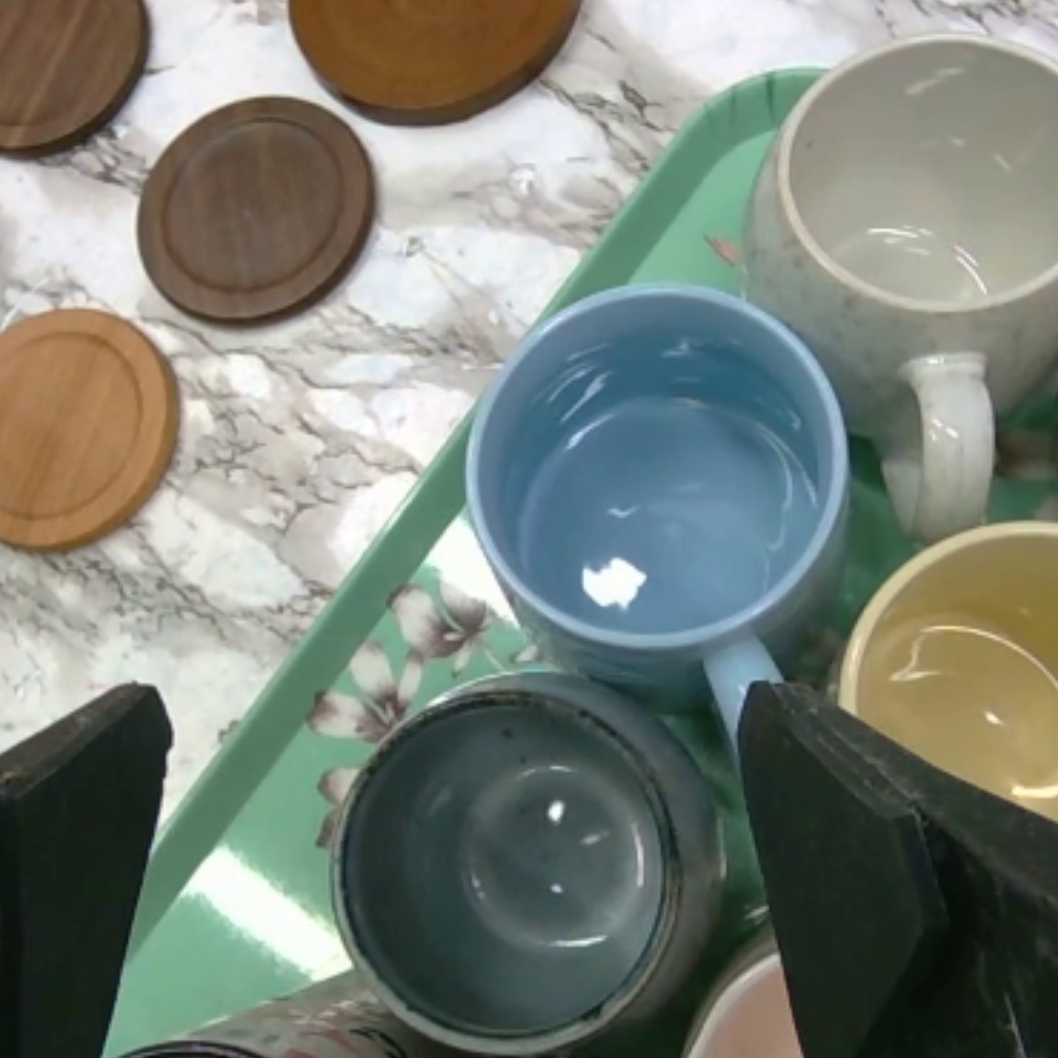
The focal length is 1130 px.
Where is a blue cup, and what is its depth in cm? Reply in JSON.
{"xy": [659, 433], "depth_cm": 34.9}
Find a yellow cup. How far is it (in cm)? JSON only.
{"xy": [1042, 659], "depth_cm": 30.8}
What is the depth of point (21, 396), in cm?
40.4
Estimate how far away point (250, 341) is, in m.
0.40
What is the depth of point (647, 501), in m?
0.35
